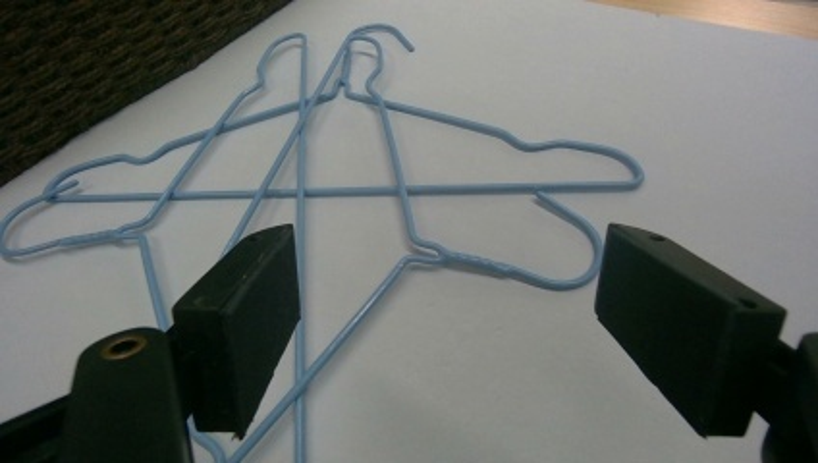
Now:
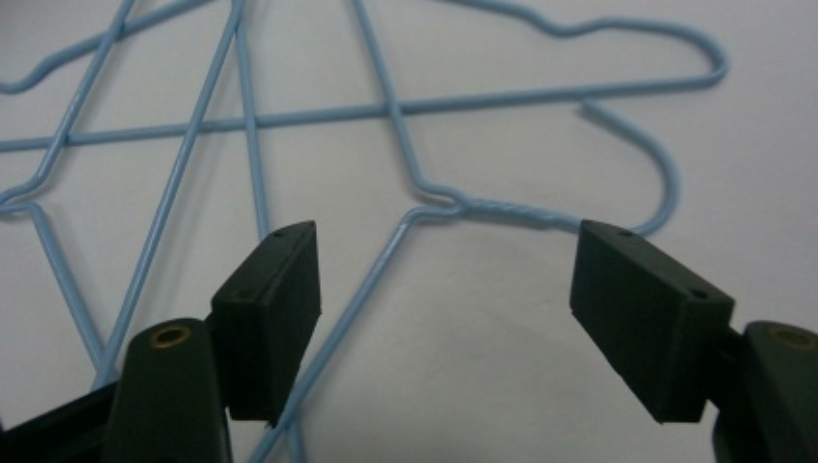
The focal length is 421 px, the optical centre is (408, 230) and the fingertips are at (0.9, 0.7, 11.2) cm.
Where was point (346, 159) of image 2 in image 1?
[364, 221]
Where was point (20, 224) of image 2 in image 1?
[127, 249]
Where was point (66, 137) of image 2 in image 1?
[171, 194]
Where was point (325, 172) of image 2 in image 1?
[348, 230]
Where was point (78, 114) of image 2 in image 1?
[181, 180]
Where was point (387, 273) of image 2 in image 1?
[382, 301]
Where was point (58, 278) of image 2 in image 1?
[150, 287]
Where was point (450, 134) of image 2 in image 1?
[440, 208]
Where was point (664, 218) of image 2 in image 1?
[593, 275]
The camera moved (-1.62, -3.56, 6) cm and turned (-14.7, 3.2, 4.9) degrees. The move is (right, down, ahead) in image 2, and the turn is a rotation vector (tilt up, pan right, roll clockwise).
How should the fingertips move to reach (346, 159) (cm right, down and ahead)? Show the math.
Same point in image 1: (364, 221)
Lens distortion: small
Without the rotation = (364, 221) rotated by (14.7, -3.2, -4.9) degrees = (332, 115)
Disparity in y = 115 - 159 = -44 px
Pixels from centre = 115 - 230 = -115 px
Depth = (focal length * move down - pixels from centre * move ahead) / disparity = (421 * (-3.56) - (-115) * 6) / (-44) = (-1498.76 - (-690)) / (-44) = -808.76 / (-44) = 18.4 cm
Right of the camera = (x - centre x) * depth / focal length = (346 - 408) * 18.4 / 421 = -2.7 cm
Down from the camera = (y - centre y) * depth / focal length = (159 - 230) * 18.4 / 421 = -3.1 cm
From the fingertips = (right, down, depth) - fingertips = (-2.7, -3.1, 18.4) - (0.9, 0.7, 11.2) = (-3.6, -3.8, 7.2) cm
Is that point where the fingertips would close? no
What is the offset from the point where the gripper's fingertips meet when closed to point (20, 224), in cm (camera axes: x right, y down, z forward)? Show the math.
Same point in image 1: (127, 249)
Lens distortion: small
Without the rotation = (127, 249) rotated by (14.7, -3.2, -4.9) degrees = (85, 165)
Disparity in x = 85 - 20 = 65 px
Pixels from centre = 85 - 408 = -323 px
Depth = (focal length * move right - pixels from centre * move ahead) / disparity = (421 * (-1.62) - (-323) * 6) / 65 = (-682.02 - (-1938)) / 65 = 1255.98 / 65 = 19.3 cm
Right of the camera ~ -18.0 cm
Down from the camera ~ -0.3 cm
From the fingertips = (right, down, depth) - fingertips = (-18.0, -0.3, 19.3) - (0.9, 0.7, 11.2) = (-18.9, -1.0, 8.1) cm
Is that point where the fingertips would close? no
